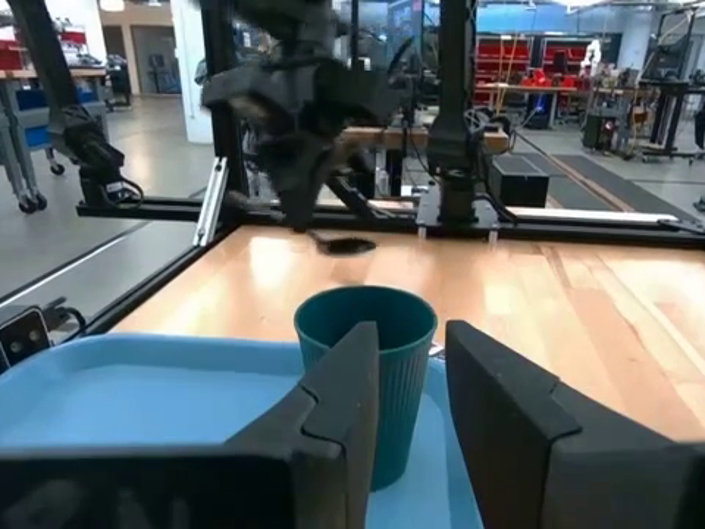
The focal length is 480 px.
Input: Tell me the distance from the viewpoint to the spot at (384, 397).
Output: Roughly 25.4 centimeters.
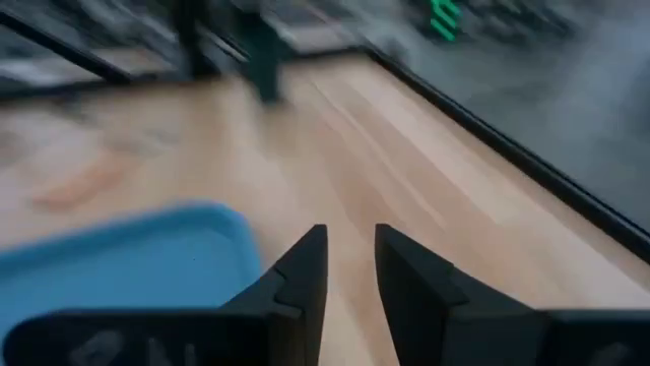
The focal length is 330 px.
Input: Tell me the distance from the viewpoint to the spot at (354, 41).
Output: Roughly 77.2 centimeters.
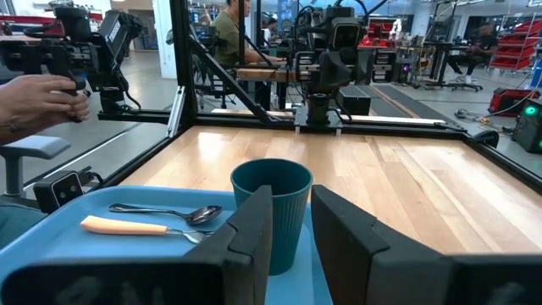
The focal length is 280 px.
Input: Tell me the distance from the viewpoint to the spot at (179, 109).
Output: Roughly 71.9 centimeters.
